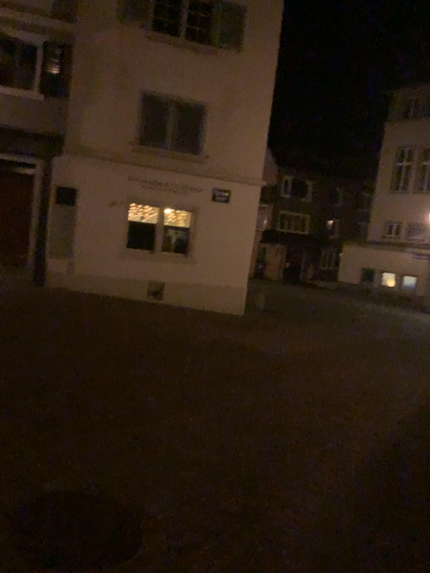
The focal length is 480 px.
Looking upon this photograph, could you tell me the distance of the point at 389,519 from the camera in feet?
11.2

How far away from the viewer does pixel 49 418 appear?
395cm

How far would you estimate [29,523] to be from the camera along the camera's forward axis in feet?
8.48

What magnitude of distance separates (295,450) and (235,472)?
891 millimetres

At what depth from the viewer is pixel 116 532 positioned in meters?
2.66

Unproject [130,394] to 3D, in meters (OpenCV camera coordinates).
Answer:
(-0.86, 1.16, 4.88)

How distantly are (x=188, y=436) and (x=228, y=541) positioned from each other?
1.42 metres

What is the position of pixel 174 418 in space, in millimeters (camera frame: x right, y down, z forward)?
(-371, 1301, 4500)

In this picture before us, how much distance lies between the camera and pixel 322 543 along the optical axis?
2.99 meters

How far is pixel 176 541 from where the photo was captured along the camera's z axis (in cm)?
270

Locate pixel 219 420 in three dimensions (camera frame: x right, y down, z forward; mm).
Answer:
(52, 1373, 4676)

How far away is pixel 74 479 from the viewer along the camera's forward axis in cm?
311

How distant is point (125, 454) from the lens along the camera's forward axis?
142 inches

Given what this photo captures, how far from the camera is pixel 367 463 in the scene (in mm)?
4371
